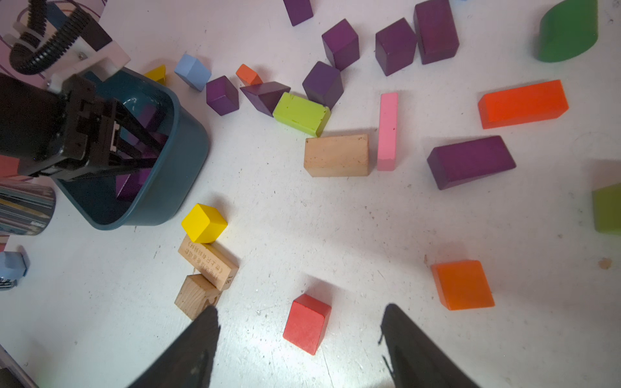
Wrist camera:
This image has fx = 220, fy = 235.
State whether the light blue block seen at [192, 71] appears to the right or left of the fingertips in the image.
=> left
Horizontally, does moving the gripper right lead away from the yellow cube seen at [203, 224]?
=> yes
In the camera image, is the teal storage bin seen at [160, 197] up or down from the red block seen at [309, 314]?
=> up
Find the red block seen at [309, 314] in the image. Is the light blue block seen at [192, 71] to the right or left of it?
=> left
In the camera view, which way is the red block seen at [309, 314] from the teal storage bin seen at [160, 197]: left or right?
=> right
